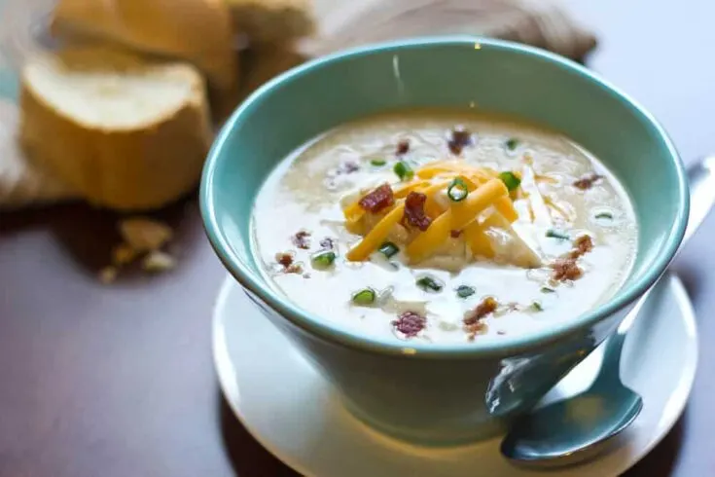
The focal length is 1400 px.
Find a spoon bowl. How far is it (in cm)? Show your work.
Pixel: (573, 427)
Edges: (505, 454), (642, 400)
Apparent size = sqrt((642 - 505)^2 + (454 - 400)^2) = 147 px
Real size ≈ 4.5 cm
Distance from the camera = focal length * real size / apparent size = 1400 * 4.5 / 147 = 42.9 cm
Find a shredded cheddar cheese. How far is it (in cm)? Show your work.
Pixel: (439, 211)
Edges: (351, 231), (518, 174)
Apparent size = sqrt((518 - 351)^2 + (231 - 174)^2) = 176 px
Real size ≈ 5.4 cm
Distance from the camera = focal length * real size / apparent size = 1400 * 5.4 / 176 = 43.0 cm
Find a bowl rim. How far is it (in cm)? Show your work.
Pixel: (410, 347)
Edges: (203, 214), (686, 222)
Apparent size = sqrt((686 - 203)^2 + (222 - 214)^2) = 483 px
Real size ≈ 13.3 cm
Distance from the camera = focal length * real size / apparent size = 1400 * 13.3 / 483 = 38.6 cm
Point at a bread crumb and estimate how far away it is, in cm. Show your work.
Pixel: (145, 234)
Edges: (120, 230), (171, 237)
Apparent size = sqrt((171 - 120)^2 + (237 - 230)^2) = 51 px
Real size ≈ 2.0 cm
Distance from the camera = focal length * real size / apparent size = 1400 * 2.0 / 51 = 54.9 cm
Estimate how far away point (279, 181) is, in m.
0.48
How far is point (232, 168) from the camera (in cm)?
44.6
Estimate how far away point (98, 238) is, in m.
0.54
